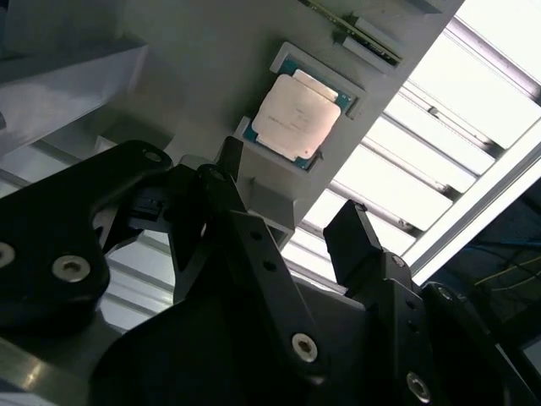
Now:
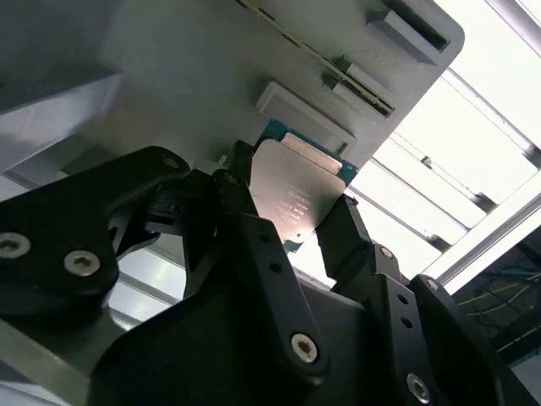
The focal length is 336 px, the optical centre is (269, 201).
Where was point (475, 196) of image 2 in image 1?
[483, 144]
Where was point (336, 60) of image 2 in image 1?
[345, 16]
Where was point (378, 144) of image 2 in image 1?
[388, 99]
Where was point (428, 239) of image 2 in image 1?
[440, 190]
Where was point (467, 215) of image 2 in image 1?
[477, 162]
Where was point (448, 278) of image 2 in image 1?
[461, 227]
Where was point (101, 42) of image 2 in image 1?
[128, 16]
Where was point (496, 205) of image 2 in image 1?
[505, 151]
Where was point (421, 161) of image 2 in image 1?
[428, 111]
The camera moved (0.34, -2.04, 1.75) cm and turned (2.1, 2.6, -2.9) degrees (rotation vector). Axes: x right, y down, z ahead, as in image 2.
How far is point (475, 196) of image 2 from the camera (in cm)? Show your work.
In image 1: (483, 144)
Lens distortion: small
With the camera's turn undone = (483, 144) rotated by (-2.1, -2.6, 2.9) degrees = (463, 168)
Disparity in y = 168 − 196 = -28 px
Pixels from centre = 168 − 201 = -33 px
Depth = (focal length × move down − pixels from centre × move ahead) ÷ disparity = (336 × (-2.04) − (-33) × 1.75) ÷ (-28) = (-685.44 − (-57.75)) ÷ (-28) = -627.69 ÷ (-28) = 22.4 cm
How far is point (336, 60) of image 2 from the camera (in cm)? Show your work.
In image 1: (345, 16)
Lens distortion: small
With the camera's turn undone = (345, 16) rotated by (-2.1, -2.6, 2.9) degrees = (337, 37)
Disparity in y = 37 − 60 = -23 px
Pixels from centre = 37 − 201 = -164 px
Depth = (focal length × move down − pixels from centre × move ahead) ÷ disparity = (336 × (-2.04) − (-164) × 1.75) ÷ (-23) = (-685.44 − (-287)) ÷ (-23) = -398.44 ÷ (-23) = 17.3 cm
